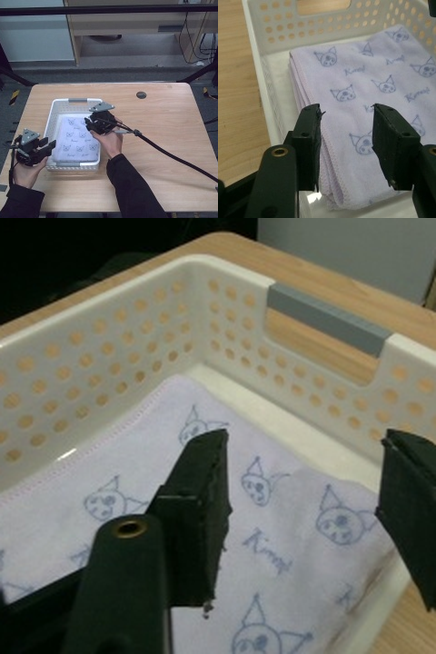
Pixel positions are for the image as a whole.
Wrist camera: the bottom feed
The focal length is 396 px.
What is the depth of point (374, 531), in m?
0.164
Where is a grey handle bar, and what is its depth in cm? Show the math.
Position in the image: (327, 320)
Opposite edges: (320, 332), (333, 306)
Size in the image = sqrt((333 - 320)^2 + (332 - 306)^2) = 29 px
Actual size ≈ 1.6 cm
Distance = focal length * actual size / size in the image = 396 * 1.6 / 29 = 21.8 cm
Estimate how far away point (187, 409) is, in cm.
23.2
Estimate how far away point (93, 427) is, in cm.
25.7
